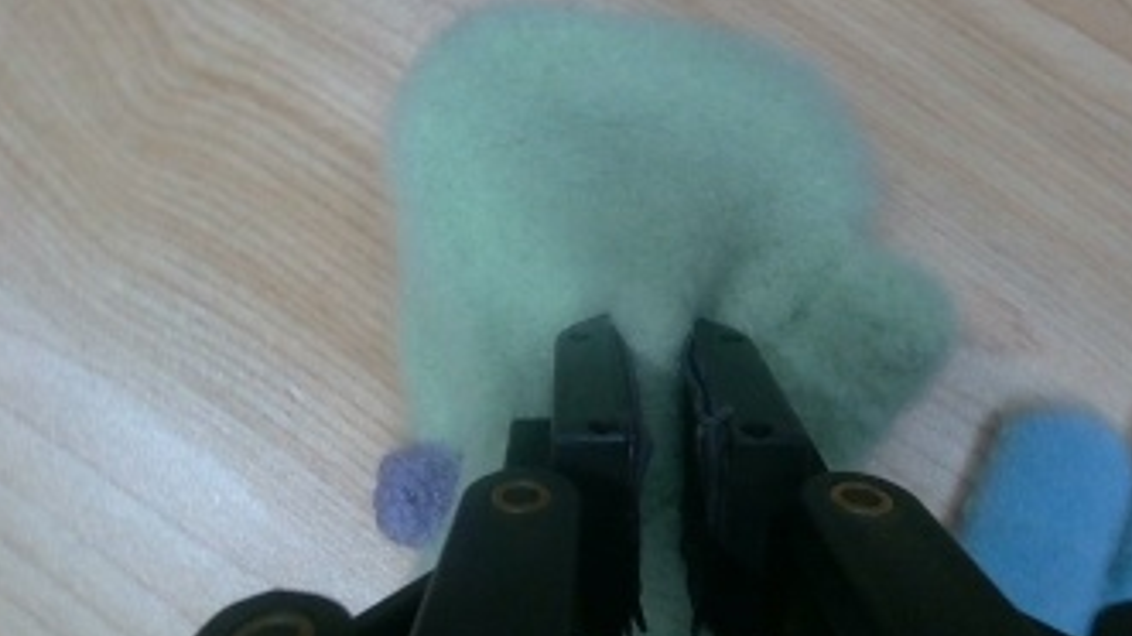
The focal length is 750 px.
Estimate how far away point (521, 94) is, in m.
0.108
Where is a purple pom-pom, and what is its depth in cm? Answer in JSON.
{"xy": [415, 487], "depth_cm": 11.5}
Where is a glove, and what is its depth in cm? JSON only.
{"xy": [1096, 528], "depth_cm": 10.8}
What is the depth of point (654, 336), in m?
0.089
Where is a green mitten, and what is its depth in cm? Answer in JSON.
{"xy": [531, 162], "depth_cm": 10.1}
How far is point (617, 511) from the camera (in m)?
0.072
